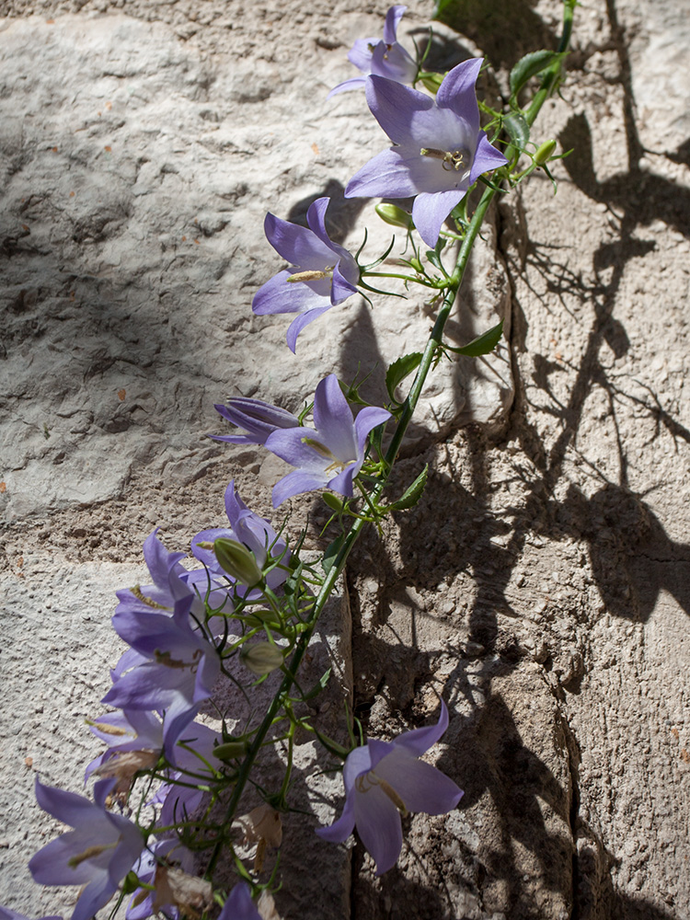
**Question:** Please tell me the depth of the flower petal at pixel (378,826) as seen from the camera.
**Answer:** 21.1 centimetres.

**Question:** When you look at this photo, can you tell me which of the two, the drooping flower bell at pixel (428,146) or the point at (601,240), is positioned farther away from the camera that took it?
**Answer:** The point at (601,240).

**Question:** Depth estimate for the point at (444,455), please.
**Answer:** 27.9 centimetres.

**Question:** From the camera, how far is the point at (95,408)?
**Answer:** 28.3 centimetres.

**Question:** I want to know how far the point at (449,615) is from the camera.
**Answer:** 26.4 centimetres.

